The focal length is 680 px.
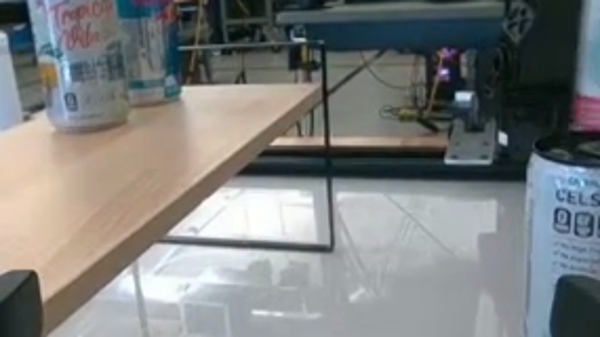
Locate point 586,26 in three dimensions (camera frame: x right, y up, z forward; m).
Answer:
(0.141, 0.071, 0.354)

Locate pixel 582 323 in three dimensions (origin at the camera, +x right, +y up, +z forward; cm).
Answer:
(4.1, -2.3, 10.4)

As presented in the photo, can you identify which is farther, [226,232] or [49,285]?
[226,232]

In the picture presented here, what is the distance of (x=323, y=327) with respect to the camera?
48.6cm

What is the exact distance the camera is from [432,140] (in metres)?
0.845

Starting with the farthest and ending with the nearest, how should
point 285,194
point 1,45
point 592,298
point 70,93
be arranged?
point 1,45
point 285,194
point 70,93
point 592,298

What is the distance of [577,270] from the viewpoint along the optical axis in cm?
30.0

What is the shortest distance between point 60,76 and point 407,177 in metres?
0.443

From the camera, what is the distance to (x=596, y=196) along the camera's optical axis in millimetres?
289

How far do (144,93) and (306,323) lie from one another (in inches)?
8.41

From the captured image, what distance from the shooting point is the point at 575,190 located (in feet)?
0.959

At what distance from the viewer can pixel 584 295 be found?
104 millimetres

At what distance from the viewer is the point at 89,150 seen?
0.406 m

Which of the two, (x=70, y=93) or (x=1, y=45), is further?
(x=1, y=45)

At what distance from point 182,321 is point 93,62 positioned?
0.203 meters

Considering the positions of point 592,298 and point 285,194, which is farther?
point 285,194

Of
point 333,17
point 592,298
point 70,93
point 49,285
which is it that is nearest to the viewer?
point 592,298

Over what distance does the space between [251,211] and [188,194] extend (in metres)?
0.393

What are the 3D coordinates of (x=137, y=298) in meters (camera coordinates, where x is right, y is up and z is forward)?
(-0.133, -0.106, 0.545)

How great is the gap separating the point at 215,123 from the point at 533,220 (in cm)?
22.3

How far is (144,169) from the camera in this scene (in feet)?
1.193

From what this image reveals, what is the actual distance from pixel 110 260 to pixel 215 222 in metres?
0.432

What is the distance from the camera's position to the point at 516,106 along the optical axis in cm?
72.1
